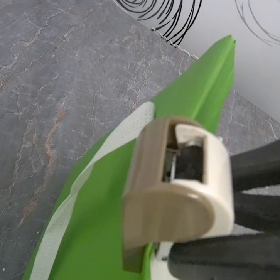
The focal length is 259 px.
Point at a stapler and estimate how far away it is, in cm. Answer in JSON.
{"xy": [175, 195], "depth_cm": 6.7}
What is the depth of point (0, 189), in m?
0.301
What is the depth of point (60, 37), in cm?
44.0
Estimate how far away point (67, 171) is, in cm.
33.9
